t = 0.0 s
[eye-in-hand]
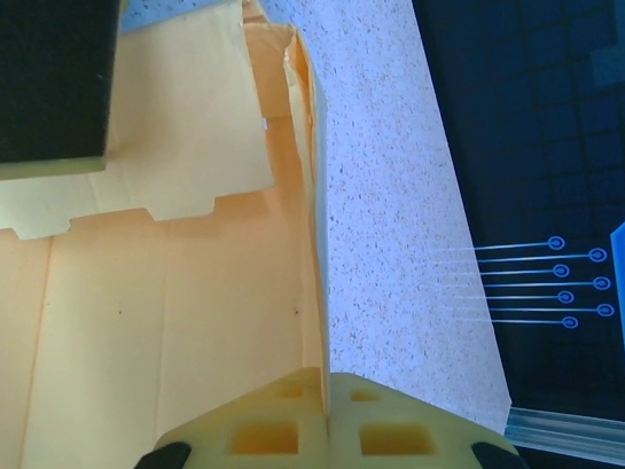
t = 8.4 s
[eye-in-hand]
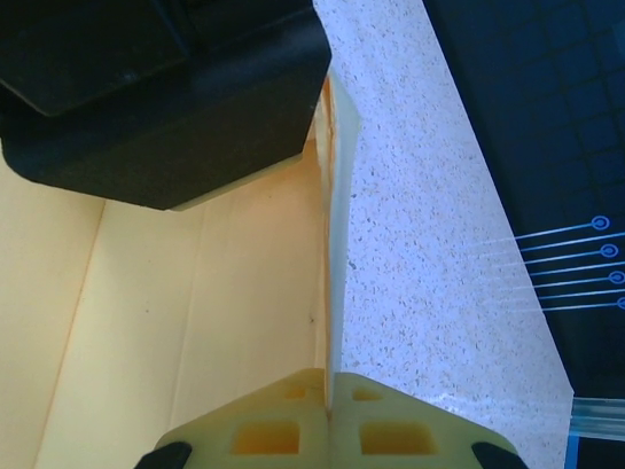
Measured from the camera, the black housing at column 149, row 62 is 5 cm away.
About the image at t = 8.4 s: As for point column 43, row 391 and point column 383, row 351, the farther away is point column 383, row 351.
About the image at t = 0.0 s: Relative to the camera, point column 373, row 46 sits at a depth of 36 cm.
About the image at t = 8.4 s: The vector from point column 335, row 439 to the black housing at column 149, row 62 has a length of 6 cm.
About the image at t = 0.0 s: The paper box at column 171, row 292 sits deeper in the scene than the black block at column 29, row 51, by 10 cm.
